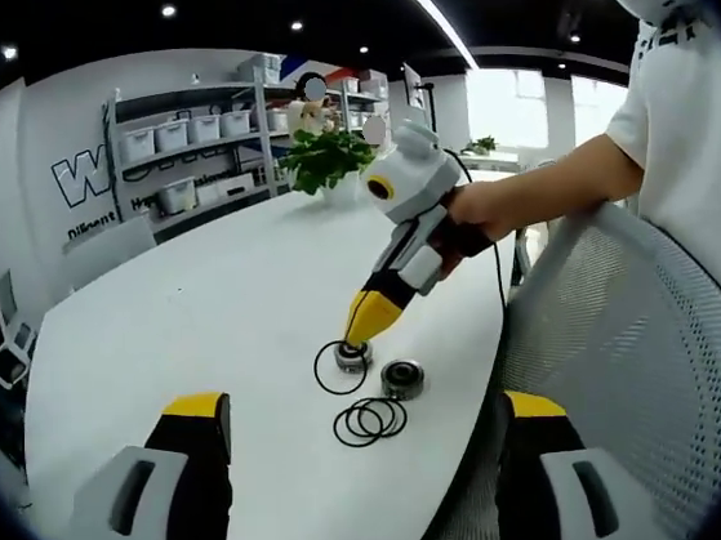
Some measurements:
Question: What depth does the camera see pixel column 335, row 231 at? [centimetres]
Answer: 71.9 cm from the camera.

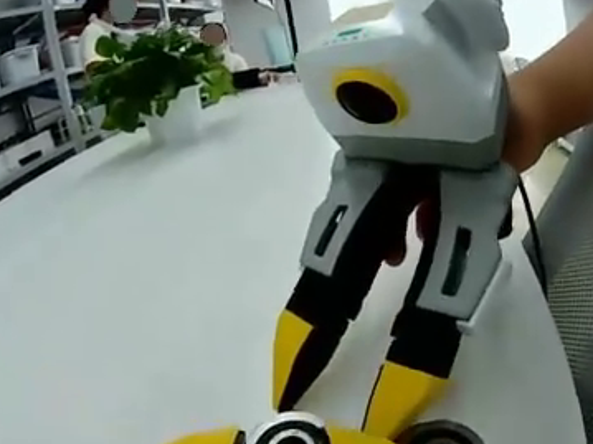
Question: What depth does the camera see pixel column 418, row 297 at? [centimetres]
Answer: 12.4 cm from the camera.

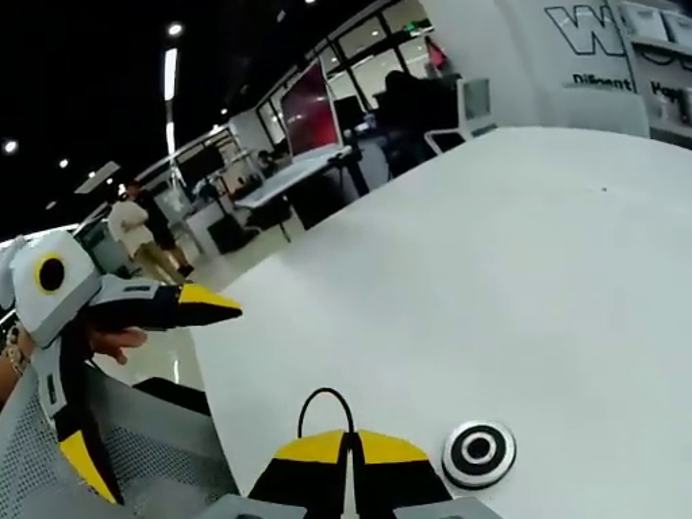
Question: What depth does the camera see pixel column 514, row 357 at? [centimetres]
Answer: 17.6 cm from the camera.

